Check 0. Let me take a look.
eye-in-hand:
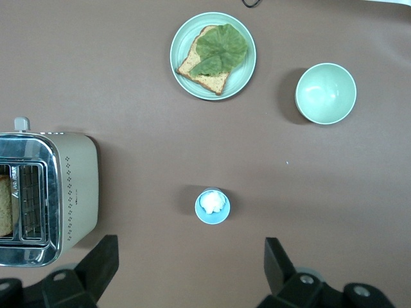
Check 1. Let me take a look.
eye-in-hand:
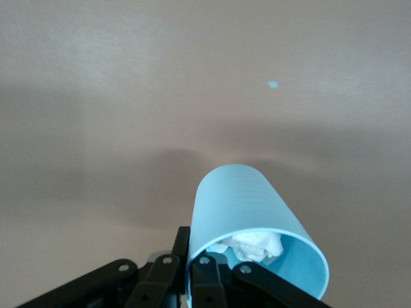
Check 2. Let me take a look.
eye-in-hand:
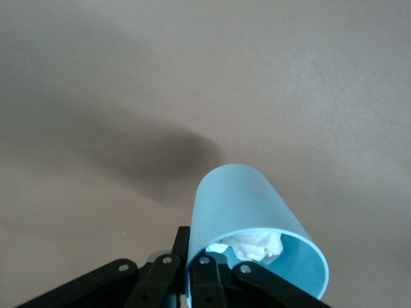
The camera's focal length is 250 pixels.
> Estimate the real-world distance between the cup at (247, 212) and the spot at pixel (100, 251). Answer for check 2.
The estimated distance from the spot at pixel (100, 251) to the cup at (247, 212) is 9.6 inches.
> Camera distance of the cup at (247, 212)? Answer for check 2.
The distance from the camera to the cup at (247, 212) comes out to 4.8 inches.
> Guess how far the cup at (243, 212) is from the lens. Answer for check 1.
The cup at (243, 212) has a depth from the camera of 4.9 inches.
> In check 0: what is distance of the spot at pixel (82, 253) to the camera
The spot at pixel (82, 253) is at a depth of 25.3 inches.
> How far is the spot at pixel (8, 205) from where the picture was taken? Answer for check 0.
Measured from the camera, the spot at pixel (8, 205) is 17.8 inches away.
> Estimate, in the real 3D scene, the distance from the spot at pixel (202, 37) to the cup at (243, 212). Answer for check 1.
The estimated distance from the cup at (243, 212) to the spot at pixel (202, 37) is 7.1 inches.
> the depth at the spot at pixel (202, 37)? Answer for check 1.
From where the picture was taken, the spot at pixel (202, 37) is about 9.2 inches away.
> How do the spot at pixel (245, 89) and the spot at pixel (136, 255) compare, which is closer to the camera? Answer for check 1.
Of the two, the spot at pixel (245, 89) and the spot at pixel (136, 255), the one nearest the camera is the spot at pixel (245, 89).
